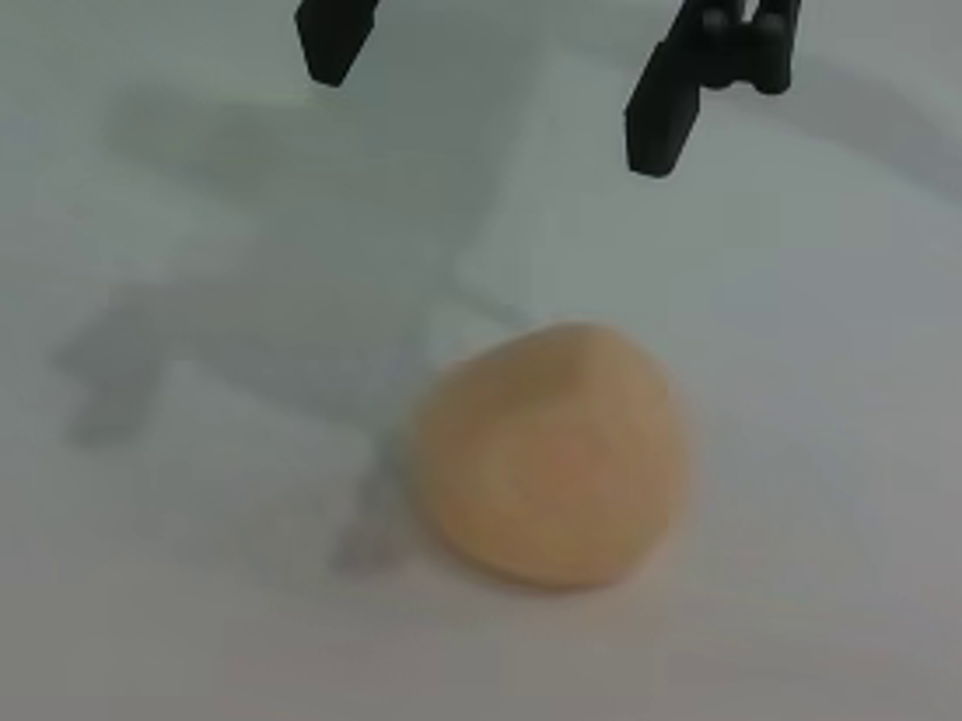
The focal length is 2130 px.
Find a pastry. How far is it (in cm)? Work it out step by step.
Location: (554, 453)
Edges: (404, 456), (690, 456)
Size in the image = 690 - 404 = 286 px
Real size: about 6.2 cm
Depth = focal length * real size / size in the image = 2130 * 6.2 / 286 = 46.2 cm
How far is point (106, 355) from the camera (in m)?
0.508
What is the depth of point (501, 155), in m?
0.632
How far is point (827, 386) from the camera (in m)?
0.547
